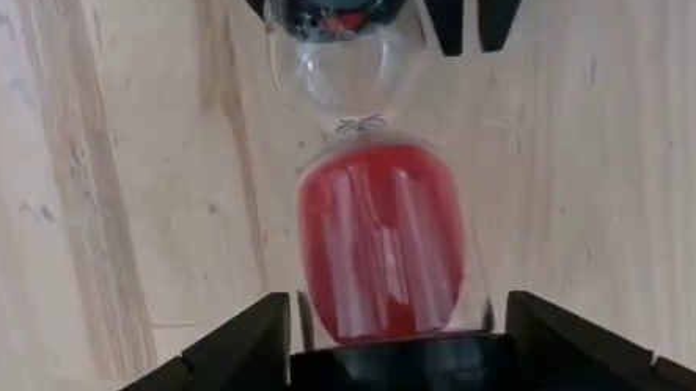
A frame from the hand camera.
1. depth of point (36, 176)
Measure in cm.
17.4
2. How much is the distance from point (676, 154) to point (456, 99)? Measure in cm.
6.6
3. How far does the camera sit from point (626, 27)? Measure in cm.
14.4
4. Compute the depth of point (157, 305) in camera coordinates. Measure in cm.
17.9
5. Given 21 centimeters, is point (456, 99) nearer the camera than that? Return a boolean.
True
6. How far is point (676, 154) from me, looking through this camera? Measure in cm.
14.9
